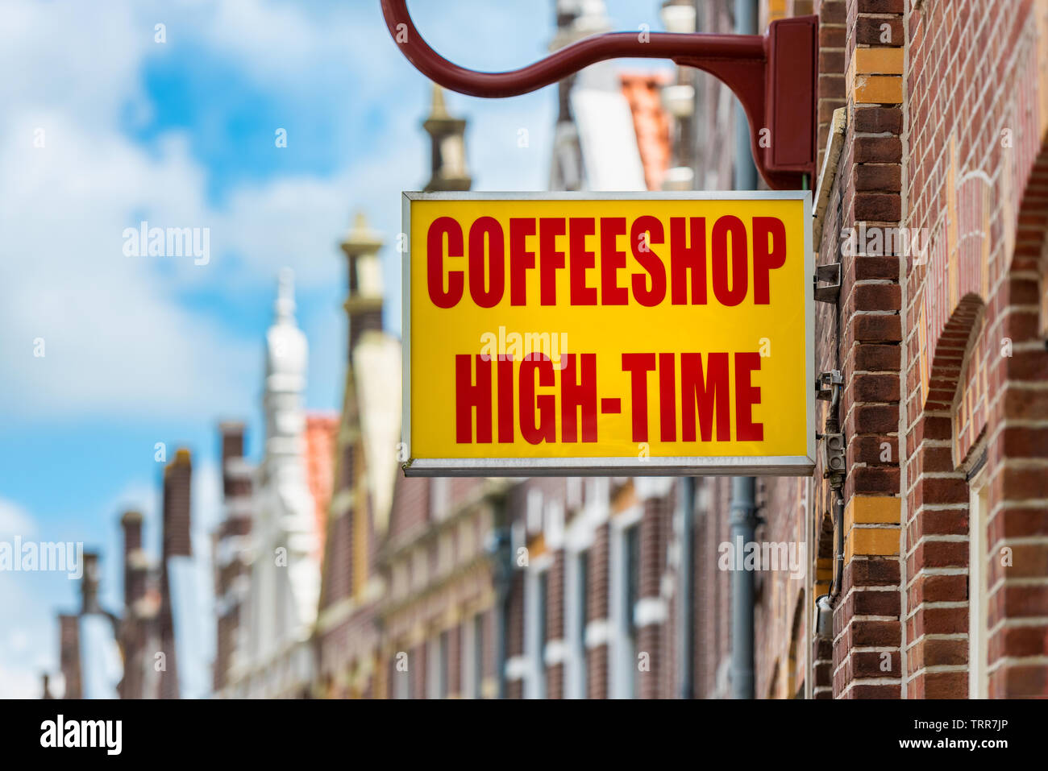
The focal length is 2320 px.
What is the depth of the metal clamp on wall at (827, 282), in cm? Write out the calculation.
Edge pixels: (827, 264), (827, 302)
True size ≈ 13.4 cm
Apparent size = 302 - 264 = 38 px
Depth = focal length · true size / apparent size = 2320 · 13.4 / 38 = 818.1 cm
